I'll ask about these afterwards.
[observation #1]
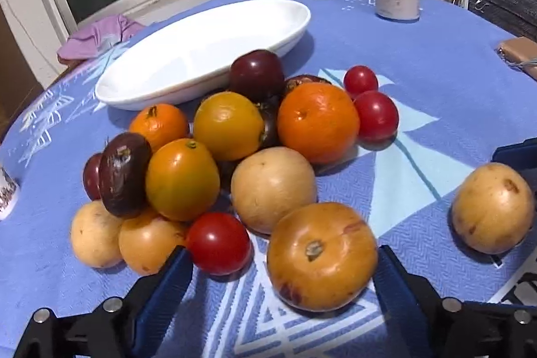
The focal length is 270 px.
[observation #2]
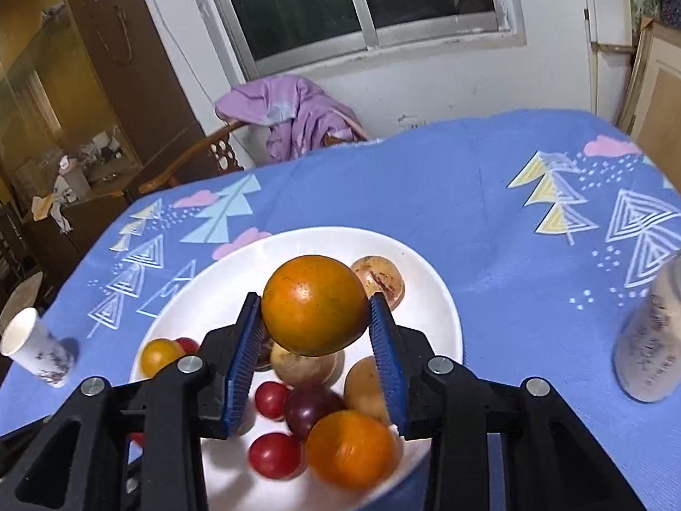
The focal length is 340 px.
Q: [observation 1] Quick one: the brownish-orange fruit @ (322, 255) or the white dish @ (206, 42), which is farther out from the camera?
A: The white dish is the more distant one.
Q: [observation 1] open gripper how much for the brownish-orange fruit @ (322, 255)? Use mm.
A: It measures about 42 millimeters.
